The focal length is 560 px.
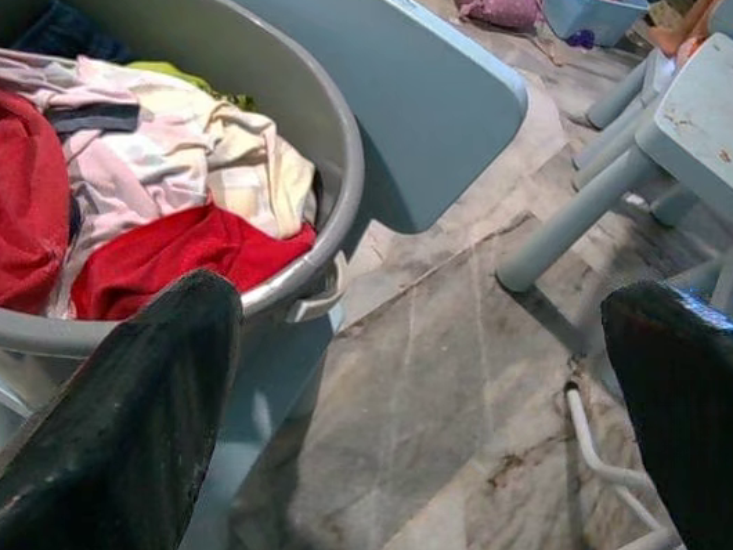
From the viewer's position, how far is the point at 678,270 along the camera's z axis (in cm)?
145.5

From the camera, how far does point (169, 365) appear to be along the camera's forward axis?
7.0 centimetres

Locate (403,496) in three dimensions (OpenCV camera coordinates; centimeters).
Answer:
(6.1, 36.5, 92.1)

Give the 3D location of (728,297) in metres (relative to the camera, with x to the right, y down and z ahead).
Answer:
(0.652, 0.041, 0.984)

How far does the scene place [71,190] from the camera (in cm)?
33.8

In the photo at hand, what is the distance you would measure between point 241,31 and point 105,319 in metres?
0.281

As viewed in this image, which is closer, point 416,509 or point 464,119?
point 464,119

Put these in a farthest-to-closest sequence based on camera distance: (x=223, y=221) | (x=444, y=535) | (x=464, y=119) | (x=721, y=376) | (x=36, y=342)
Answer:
(x=444, y=535) → (x=464, y=119) → (x=223, y=221) → (x=36, y=342) → (x=721, y=376)

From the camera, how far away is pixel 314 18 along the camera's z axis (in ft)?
1.524

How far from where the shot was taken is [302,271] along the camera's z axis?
13.59 inches

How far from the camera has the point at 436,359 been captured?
1.078 metres

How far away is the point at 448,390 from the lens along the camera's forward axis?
1.051 m

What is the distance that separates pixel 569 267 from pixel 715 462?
1.339 meters

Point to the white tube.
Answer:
(610, 471)

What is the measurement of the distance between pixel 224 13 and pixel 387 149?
0.179m

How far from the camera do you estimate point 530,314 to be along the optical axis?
3.987 ft

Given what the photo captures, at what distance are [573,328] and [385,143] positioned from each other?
2.892 ft

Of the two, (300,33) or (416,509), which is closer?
(300,33)
